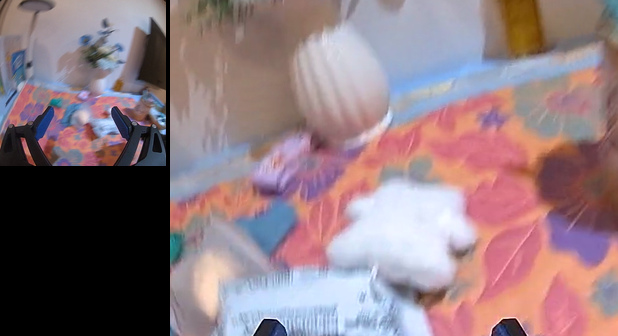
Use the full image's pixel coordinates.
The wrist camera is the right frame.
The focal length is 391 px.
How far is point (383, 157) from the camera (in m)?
0.347
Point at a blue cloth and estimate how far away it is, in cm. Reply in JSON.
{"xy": [271, 227], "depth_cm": 33.1}
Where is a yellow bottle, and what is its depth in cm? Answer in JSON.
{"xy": [520, 11], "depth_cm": 37.5}
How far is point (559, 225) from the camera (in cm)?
23.6
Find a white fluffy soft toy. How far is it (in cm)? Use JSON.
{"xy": [407, 233], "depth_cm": 22.2}
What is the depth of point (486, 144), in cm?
31.2
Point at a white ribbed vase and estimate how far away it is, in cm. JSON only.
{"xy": [341, 87], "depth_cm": 33.5}
